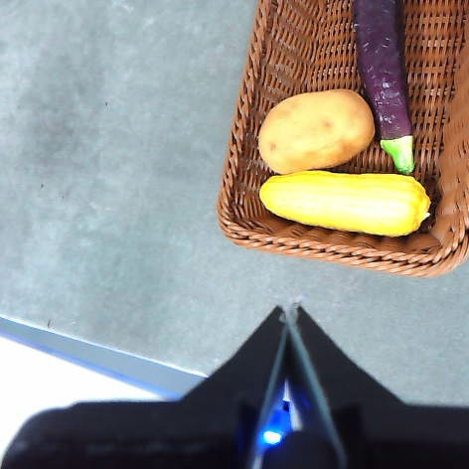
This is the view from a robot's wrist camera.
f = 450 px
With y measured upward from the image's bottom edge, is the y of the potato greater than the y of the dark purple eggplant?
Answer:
no
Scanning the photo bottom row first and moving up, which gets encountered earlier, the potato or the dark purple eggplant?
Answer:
the potato
